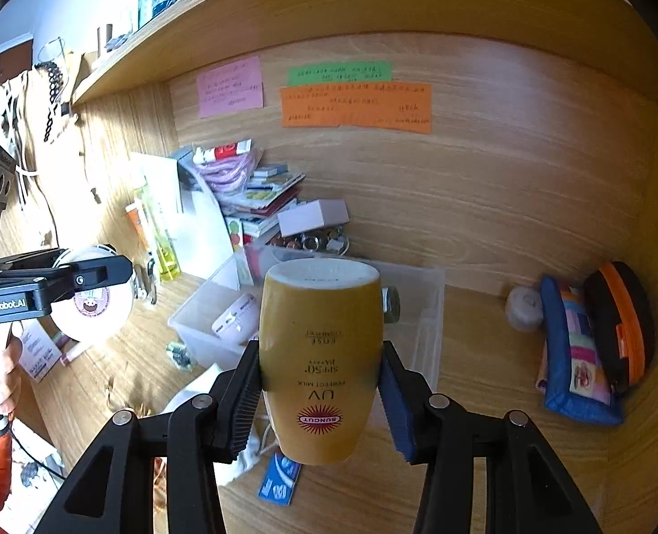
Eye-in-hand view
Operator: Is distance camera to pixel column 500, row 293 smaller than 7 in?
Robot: No.
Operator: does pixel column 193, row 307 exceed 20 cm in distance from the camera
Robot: Yes.
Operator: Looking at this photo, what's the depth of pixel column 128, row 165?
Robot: Around 38.1 cm.
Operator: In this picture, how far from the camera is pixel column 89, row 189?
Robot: Around 32.3 cm.
